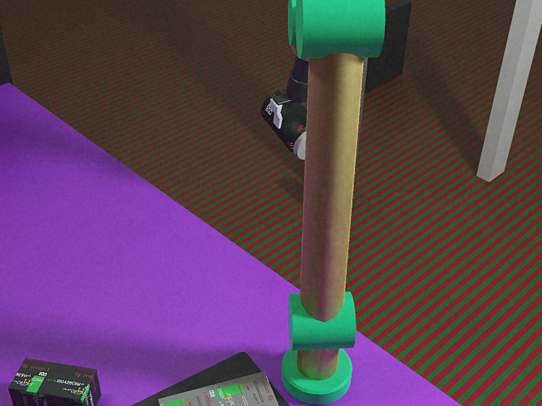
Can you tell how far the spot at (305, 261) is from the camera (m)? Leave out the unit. 1.13
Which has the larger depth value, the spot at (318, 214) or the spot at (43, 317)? spot at (43, 317)
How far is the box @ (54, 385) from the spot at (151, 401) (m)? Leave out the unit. 0.16
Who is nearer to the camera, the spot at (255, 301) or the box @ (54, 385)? box @ (54, 385)
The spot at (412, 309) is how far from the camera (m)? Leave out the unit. 2.62
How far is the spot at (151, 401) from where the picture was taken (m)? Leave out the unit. 1.26
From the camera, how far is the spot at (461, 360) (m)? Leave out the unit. 2.44
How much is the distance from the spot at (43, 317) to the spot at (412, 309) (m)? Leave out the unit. 1.53
